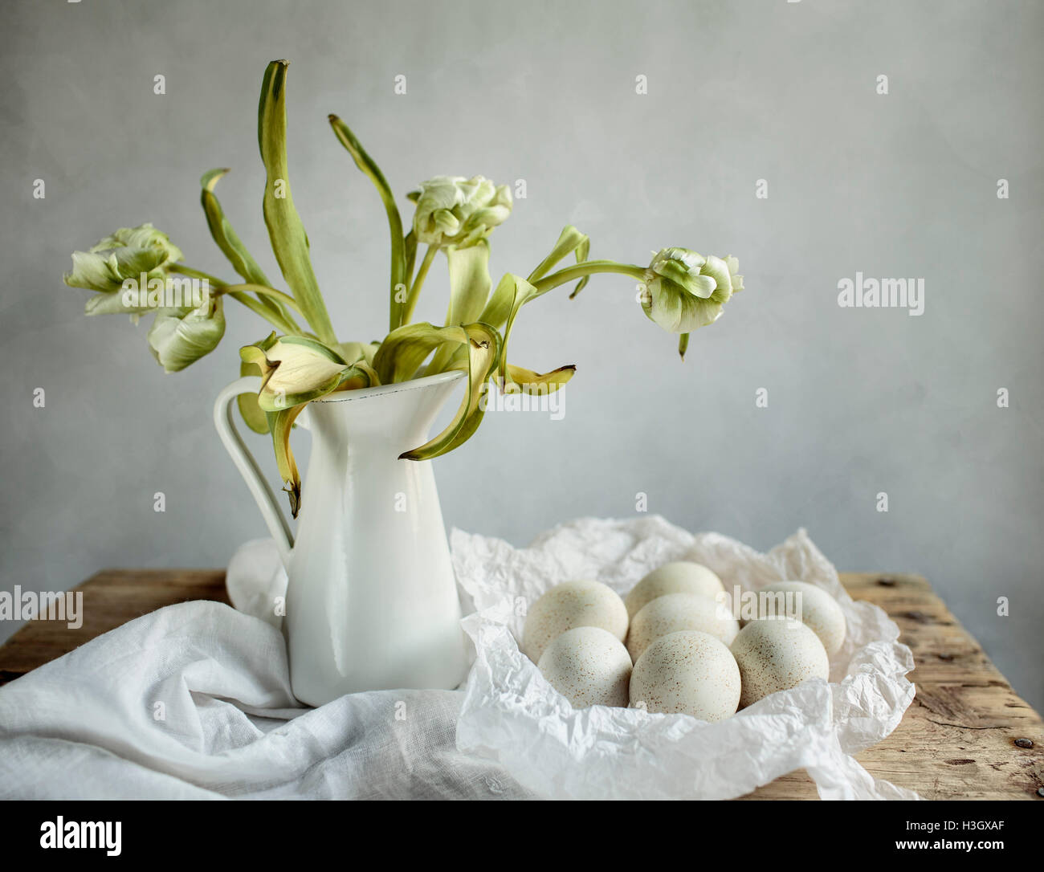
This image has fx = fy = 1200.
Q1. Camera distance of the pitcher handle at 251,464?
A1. I'd estimate 64.0 centimetres.

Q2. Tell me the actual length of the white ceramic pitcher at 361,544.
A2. About 15.1 centimetres.

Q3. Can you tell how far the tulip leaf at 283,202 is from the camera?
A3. It's about 61.3 centimetres away.

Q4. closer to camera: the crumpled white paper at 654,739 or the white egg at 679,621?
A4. Going with the crumpled white paper.

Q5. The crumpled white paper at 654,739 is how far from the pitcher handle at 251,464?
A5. Best guess: 25.6 centimetres.

